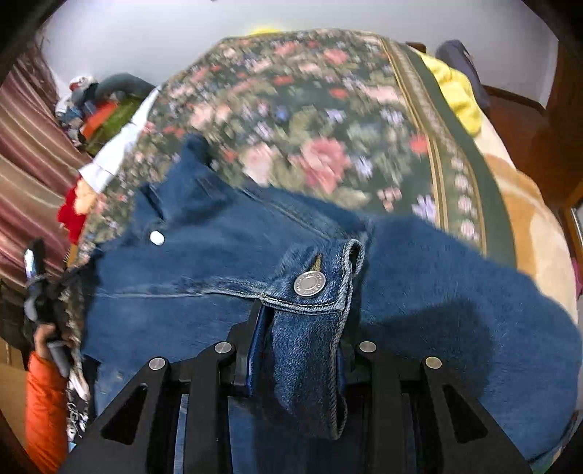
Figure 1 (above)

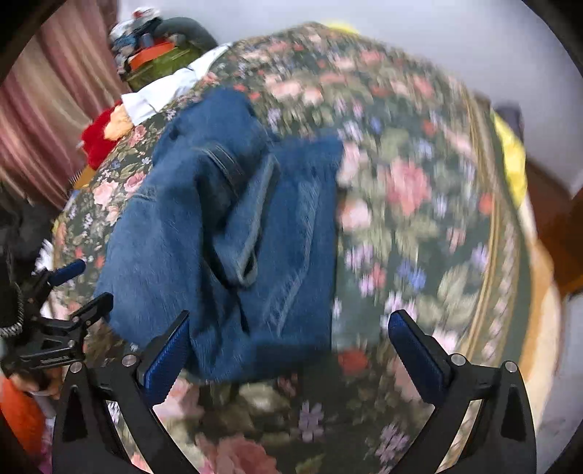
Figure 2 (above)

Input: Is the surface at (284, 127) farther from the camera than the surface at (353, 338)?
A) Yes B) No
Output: A)
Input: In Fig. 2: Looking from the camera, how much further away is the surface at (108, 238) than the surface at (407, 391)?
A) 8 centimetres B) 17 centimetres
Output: B)
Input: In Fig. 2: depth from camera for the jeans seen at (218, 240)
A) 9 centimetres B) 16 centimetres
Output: B)
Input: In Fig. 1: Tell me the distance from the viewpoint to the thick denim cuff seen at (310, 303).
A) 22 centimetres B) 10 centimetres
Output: B)
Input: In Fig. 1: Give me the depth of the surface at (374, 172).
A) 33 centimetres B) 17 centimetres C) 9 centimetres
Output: B)
